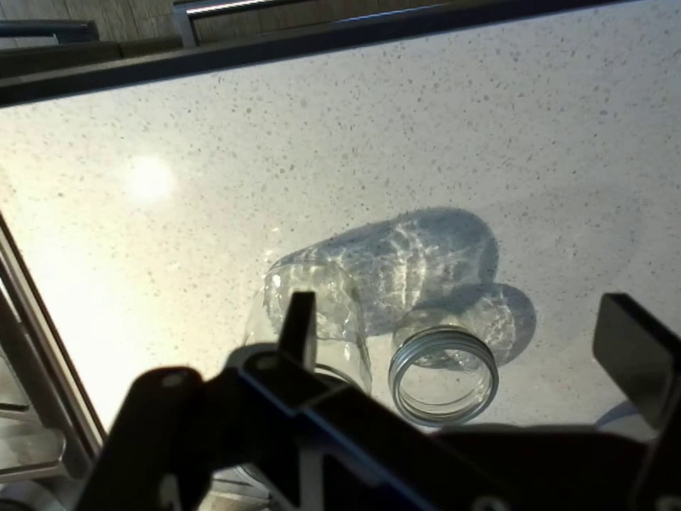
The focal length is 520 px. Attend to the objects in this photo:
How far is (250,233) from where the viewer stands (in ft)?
1.409

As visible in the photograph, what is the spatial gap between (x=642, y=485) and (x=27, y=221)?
1.496 ft

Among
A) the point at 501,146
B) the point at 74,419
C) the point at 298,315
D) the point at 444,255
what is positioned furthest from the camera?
the point at 74,419

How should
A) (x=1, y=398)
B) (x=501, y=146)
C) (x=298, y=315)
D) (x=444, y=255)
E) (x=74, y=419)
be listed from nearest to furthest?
1. (x=298, y=315)
2. (x=501, y=146)
3. (x=444, y=255)
4. (x=74, y=419)
5. (x=1, y=398)

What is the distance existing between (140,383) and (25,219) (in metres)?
0.377

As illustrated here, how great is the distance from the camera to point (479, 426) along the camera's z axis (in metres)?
0.523

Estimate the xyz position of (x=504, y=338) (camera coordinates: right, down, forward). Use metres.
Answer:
(0.153, 0.078, 0.479)

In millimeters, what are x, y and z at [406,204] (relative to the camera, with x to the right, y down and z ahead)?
(54, -41, 423)

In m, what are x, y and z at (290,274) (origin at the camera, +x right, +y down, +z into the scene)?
(-0.042, 0.016, 0.444)

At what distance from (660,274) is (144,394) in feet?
1.575

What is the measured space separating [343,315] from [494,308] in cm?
14.1

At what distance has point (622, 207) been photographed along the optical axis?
16.90 inches

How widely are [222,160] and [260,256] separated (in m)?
0.085

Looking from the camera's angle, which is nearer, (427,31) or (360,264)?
(427,31)

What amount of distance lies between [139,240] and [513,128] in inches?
12.25

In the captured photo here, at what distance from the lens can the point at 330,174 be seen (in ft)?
1.347

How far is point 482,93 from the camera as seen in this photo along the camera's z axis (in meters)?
0.389

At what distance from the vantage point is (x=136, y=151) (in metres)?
0.399

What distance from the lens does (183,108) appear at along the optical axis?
38.7 cm

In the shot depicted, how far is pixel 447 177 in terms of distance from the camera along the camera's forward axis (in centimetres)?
41.5

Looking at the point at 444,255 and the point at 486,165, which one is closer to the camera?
the point at 486,165

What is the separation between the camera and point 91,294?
0.448 meters

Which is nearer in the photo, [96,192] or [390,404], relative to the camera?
[96,192]
